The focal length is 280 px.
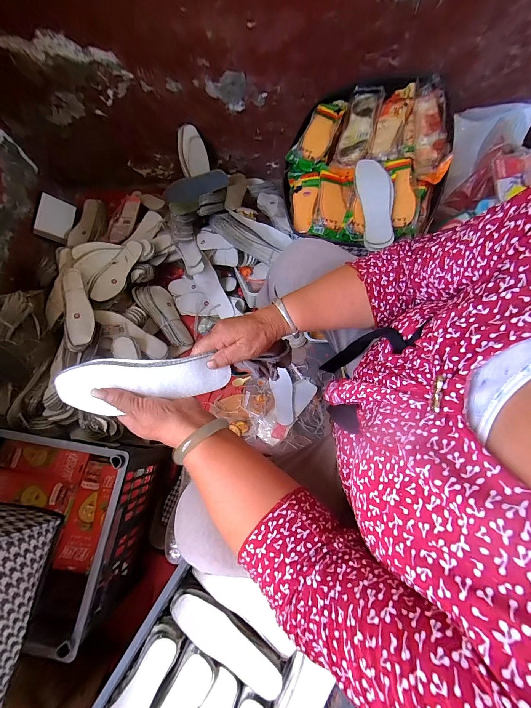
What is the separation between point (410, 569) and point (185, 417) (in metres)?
0.25

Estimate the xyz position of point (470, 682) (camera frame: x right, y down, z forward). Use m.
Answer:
(0.106, 0.170, 0.142)

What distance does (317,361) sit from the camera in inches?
34.18

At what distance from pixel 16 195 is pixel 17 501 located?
37.94 inches

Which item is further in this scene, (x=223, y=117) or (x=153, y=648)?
(x=223, y=117)

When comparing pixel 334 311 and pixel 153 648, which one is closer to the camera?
pixel 334 311

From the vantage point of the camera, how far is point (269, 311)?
0.35 m

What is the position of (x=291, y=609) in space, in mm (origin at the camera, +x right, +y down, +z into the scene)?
(24, 228, 245)

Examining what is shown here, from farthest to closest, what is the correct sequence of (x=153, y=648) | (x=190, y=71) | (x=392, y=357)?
(x=190, y=71) → (x=153, y=648) → (x=392, y=357)

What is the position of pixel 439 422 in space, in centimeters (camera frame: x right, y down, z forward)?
(13.0, 5.1, 20.5)

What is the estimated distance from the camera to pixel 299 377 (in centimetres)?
84.2

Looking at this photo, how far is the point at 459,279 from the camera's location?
0.871ft

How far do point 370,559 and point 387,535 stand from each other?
4.6 centimetres

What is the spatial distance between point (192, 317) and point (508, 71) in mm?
1119

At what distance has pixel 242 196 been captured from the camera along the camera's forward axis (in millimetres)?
914

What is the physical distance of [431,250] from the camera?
12.15 inches

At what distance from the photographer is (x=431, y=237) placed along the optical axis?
0.34m

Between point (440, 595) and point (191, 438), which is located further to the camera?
point (191, 438)

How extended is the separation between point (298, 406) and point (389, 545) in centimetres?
59.1

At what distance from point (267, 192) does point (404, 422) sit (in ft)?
3.13

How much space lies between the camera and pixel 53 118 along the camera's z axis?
0.88m

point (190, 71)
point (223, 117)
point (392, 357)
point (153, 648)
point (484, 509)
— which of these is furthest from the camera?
point (223, 117)

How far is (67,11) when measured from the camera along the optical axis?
0.66 m
